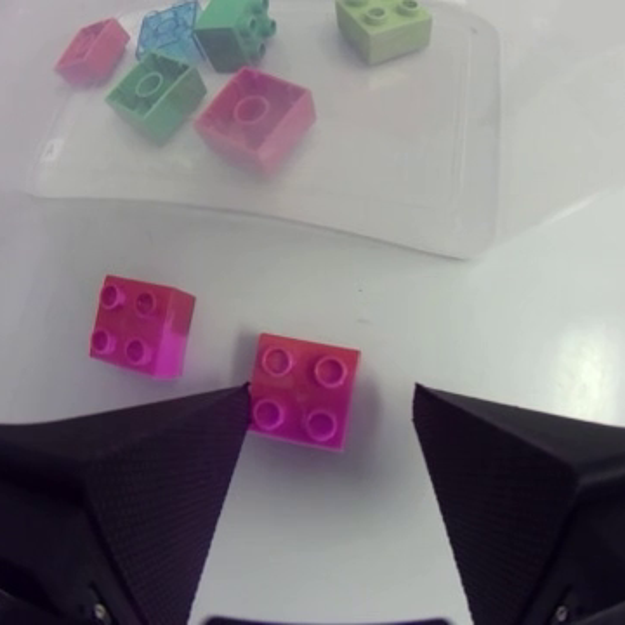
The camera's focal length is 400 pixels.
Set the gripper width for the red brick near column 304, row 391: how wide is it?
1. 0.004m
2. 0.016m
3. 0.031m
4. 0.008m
3
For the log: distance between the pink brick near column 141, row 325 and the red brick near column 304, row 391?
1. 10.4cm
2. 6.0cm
2
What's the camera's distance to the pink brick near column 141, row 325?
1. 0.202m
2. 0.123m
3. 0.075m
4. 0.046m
2
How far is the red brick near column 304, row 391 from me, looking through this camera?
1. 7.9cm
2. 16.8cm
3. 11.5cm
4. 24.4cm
3
